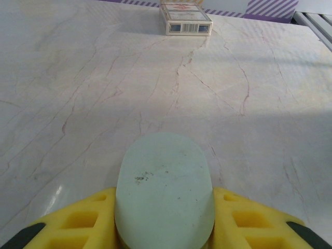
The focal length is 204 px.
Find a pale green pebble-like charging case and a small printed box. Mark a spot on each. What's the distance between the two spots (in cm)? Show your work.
Pale green pebble-like charging case: at (164, 181), depth: about 8.3 cm
Small printed box: at (185, 20), depth: about 25.7 cm
Offset in the image plane: about 15.8 cm
Depth offset = 25.7 - 8.3 = 17.4 cm
Straight-line distance = sqrt(offset in the image plane^2 + depth offset^2) = sqrt(15.8^2 + 17.4^2) = 23.5 cm
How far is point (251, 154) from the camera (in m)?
0.130
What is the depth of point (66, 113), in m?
0.149
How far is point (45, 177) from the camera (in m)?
0.111
